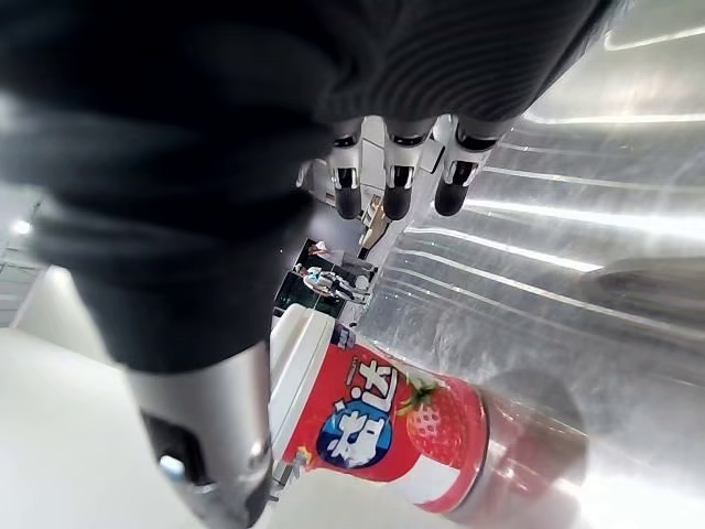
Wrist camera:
In reality, the strawberry label at (392, 423) is 5.5 cm wide.
The strawberry label at (392, 423) sits 15.1 cm from the camera.
